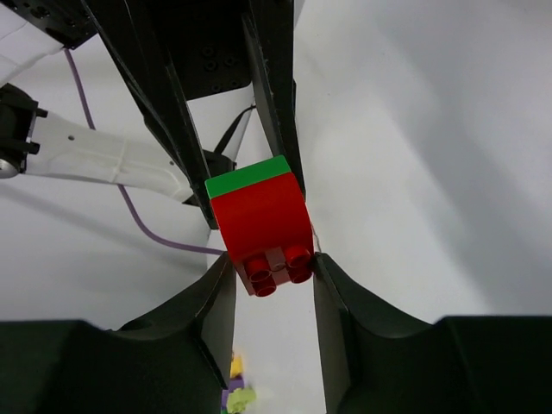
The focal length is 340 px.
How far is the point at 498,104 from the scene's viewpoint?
0.239 m

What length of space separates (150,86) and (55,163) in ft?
1.142

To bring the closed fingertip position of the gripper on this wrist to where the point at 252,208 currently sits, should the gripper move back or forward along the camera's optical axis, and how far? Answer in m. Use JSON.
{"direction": "back", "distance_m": 0.030}

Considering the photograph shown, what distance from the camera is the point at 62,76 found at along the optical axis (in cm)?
71.8

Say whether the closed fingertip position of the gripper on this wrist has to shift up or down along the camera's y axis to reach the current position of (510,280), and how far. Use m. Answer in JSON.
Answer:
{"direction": "down", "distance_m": 0.024}

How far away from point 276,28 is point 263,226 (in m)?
0.073

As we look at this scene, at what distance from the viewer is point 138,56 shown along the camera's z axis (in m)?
0.118

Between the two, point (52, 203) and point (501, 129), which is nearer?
point (501, 129)

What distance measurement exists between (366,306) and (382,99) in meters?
0.323

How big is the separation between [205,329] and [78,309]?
1.489m

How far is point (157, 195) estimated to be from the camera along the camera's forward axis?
101.3 centimetres

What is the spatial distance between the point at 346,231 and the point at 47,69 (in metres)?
0.725

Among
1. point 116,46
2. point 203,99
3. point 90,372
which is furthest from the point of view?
point 203,99

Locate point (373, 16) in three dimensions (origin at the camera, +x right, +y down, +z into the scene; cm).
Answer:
(10.6, -22.6, 39.1)

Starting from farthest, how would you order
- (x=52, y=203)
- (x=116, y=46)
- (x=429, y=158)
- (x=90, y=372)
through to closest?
(x=52, y=203), (x=429, y=158), (x=116, y=46), (x=90, y=372)

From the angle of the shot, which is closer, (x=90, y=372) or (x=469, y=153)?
(x=90, y=372)

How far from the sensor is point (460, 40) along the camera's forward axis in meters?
0.275

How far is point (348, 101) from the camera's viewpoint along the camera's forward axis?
1.398ft

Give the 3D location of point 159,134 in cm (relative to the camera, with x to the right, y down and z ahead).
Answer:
(-6.1, -3.8, 16.8)

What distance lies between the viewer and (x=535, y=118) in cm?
21.5

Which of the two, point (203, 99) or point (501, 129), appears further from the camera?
point (203, 99)

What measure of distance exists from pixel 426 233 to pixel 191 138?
22.9 centimetres

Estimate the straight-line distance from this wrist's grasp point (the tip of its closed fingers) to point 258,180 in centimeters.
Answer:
4.2

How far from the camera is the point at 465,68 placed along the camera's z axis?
10.55 inches

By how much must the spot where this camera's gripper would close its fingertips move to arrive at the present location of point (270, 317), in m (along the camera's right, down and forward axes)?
(-0.018, 0.163, 0.438)

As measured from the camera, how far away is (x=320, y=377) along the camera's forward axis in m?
0.421

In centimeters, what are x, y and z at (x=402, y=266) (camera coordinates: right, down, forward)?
(11.0, 5.0, 31.1)
